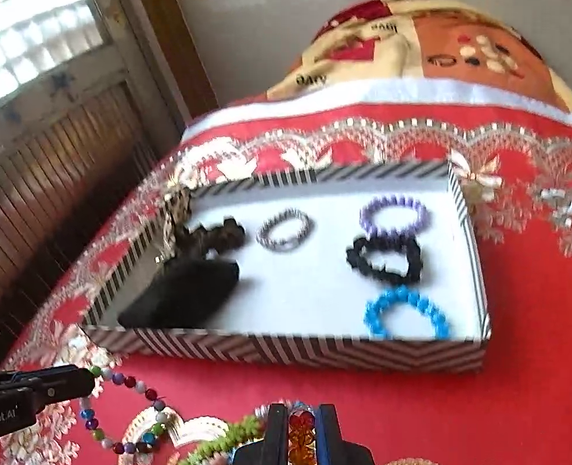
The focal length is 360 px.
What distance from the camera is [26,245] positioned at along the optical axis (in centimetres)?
51.7

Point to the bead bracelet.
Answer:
[128,424]

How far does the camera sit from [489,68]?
469mm

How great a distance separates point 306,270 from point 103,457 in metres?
0.23

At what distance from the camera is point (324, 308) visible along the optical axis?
0.881 feet

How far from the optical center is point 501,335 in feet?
0.69

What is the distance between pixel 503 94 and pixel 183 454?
57.0 centimetres

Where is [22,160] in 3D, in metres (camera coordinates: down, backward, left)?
(-0.162, -0.507, 0.458)

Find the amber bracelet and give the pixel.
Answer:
(304, 459)

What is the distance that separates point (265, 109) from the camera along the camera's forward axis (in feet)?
1.89

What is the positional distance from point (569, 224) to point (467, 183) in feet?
0.41

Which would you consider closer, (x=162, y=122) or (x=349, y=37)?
(x=349, y=37)

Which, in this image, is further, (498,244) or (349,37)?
(349,37)

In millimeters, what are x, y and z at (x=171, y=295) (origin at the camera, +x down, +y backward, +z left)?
(45, -260, 87)

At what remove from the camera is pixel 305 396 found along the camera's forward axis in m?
0.21

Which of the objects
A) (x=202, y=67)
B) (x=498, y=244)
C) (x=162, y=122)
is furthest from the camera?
(x=202, y=67)

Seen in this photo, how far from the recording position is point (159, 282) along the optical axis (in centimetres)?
26.9

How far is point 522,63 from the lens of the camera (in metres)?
0.49

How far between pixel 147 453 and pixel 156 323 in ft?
0.32
